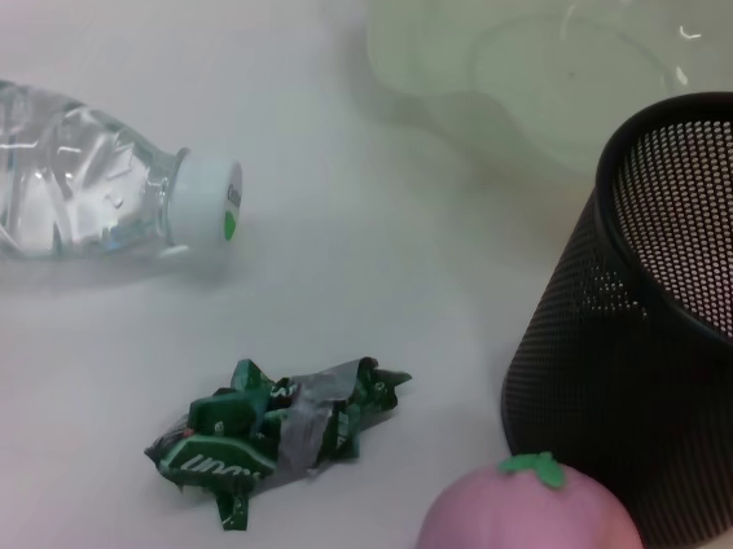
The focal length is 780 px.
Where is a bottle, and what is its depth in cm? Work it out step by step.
Location: (47, 193)
Edge pixels: (65, 258), (78, 101)
Apparent span = √((78 − 65)² + (258 − 101)²) = 158 px
True span ≈ 5.2 cm
Distance from the camera = focal length × true span ÷ apparent span = 780 × 5.2 ÷ 158 = 25.7 cm
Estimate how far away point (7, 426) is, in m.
0.242
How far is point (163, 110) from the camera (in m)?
0.334
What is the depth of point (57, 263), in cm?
28.1
